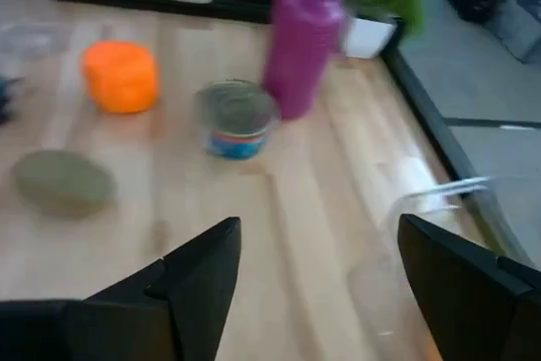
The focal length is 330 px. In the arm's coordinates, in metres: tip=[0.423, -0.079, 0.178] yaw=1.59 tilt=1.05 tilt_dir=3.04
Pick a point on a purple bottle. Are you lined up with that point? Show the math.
Purple bottle: at (300, 50)
Going straight down, the gripper lands at: (262, 350)
Gap right in the picture ≈ 0.010 m
Gap up in the picture ≈ 0.251 m
Picture right, in the arm's axes = (cos(yaw), sin(yaw)) = (cos(1.59), sin(1.59)) = (-0.019, 1.000)
Picture up, in the arm's axes = (-sin(yaw), cos(yaw)) = (-1.000, -0.019)
Move = gap right × picture right + gap up × picture up = 0.010 × (-0.019, 1.000) + 0.251 × (-1.000, -0.019) = (-0.251, 0.005) m
Goal = tip + move = (0.423, -0.079) + (-0.251, 0.005) = (0.172, -0.074) m
Length of the move = √((-0.251)² + 0.005²) = 0.251 m
Lined up (within 0.02 m)? 0.251 ≥ 0.02, so no
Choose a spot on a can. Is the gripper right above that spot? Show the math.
Can: at (235, 122)
Going straight down, the gripper lands at: (262, 350)
Gap right in the picture ≈ -0.044 m
Gap up in the picture ≈ 0.196 m
Picture right, in the arm's axes = (cos(yaw), sin(yaw)) = (cos(1.59), sin(1.59)) = (-0.019, 1.000)
Picture up, in the arm's axes = (-sin(yaw), cos(yaw)) = (-1.000, -0.019)
Move = gap right × picture right + gap up × picture up = -0.044 × (-0.019, 1.000) + 0.196 × (-1.000, -0.019) = (-0.195, -0.048) m
Goal = tip + move = (0.423, -0.079) + (-0.195, -0.048) = (0.228, -0.127) m
Length of the move = √((-0.195)² + (-0.048)²) = 0.201 m
Lined up (within 0.02 m)? 0.201 ≥ 0.02, so no
